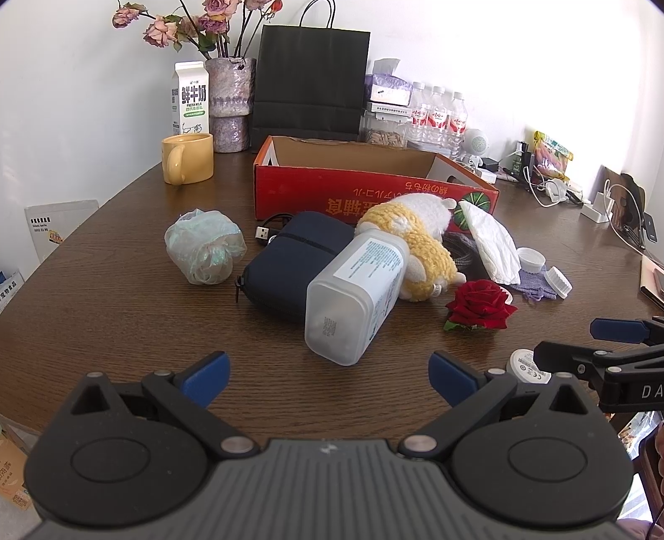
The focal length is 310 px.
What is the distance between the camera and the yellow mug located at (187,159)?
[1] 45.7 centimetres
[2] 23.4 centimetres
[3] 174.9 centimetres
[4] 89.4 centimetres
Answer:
[1]
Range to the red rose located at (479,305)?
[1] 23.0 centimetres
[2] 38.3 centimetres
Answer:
[1]
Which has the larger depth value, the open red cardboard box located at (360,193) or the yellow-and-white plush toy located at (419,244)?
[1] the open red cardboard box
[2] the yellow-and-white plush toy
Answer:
[1]
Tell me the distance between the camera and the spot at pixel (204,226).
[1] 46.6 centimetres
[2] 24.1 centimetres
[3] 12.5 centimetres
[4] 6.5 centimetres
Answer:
[2]
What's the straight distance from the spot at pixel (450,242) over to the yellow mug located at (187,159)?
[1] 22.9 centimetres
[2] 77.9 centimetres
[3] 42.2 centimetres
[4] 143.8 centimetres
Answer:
[3]
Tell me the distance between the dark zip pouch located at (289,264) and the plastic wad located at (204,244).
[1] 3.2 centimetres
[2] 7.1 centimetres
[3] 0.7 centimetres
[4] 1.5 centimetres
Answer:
[2]
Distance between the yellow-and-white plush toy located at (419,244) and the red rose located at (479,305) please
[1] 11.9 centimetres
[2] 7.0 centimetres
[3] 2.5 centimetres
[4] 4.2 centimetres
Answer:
[2]
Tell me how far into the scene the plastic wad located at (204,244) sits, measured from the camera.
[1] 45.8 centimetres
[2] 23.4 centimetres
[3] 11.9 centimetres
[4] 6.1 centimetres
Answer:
[2]
